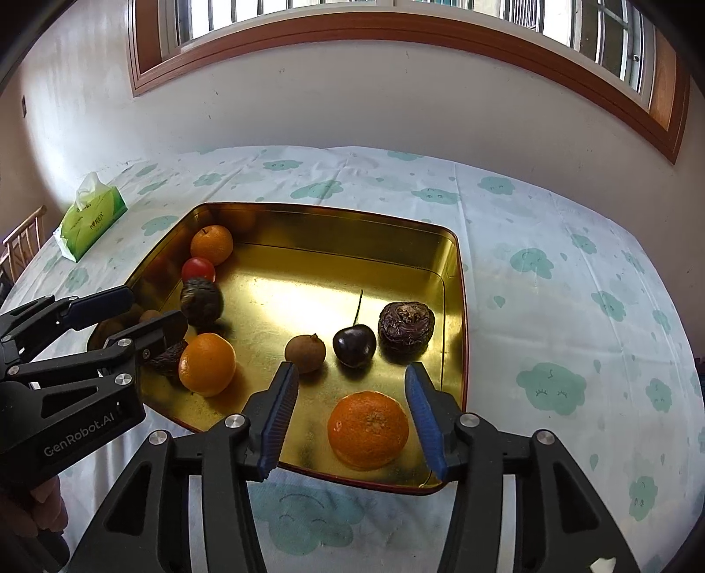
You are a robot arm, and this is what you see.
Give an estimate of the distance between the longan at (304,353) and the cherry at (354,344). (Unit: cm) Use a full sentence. The direct distance between the longan at (304,353) and the cherry at (354,344) works out to 3.0 cm.
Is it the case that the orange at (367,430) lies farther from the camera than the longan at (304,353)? no
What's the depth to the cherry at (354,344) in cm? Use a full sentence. Along the camera's viewing axis, the cherry at (354,344) is 16.2 cm out.
